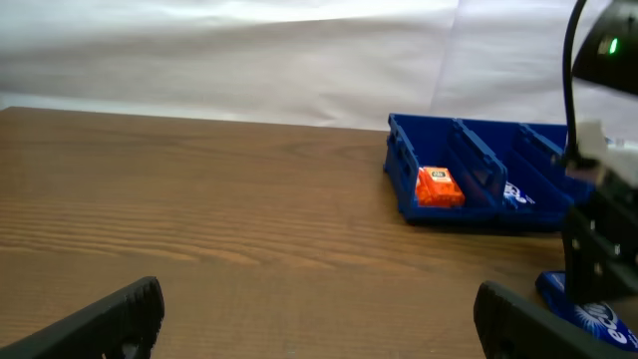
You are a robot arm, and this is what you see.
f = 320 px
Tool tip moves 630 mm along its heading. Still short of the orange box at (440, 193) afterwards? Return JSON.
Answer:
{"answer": false}
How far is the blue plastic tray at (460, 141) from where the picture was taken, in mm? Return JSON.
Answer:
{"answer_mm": 430}
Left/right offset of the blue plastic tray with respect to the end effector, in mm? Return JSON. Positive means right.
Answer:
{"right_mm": 175}
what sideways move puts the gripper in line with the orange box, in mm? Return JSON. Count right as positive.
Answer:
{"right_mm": 131}
